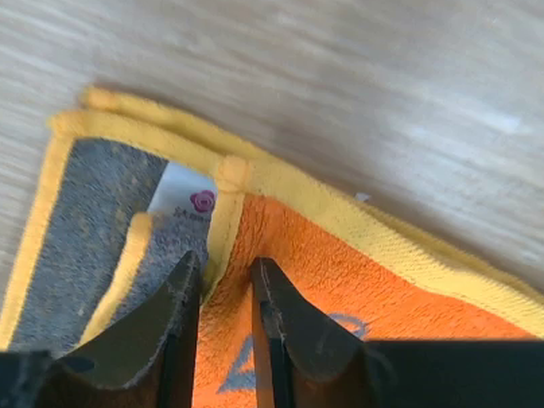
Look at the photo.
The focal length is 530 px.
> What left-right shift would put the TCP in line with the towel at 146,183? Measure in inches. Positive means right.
-1.1
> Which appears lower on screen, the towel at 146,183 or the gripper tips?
the gripper tips
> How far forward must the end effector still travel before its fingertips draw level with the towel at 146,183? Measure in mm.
35
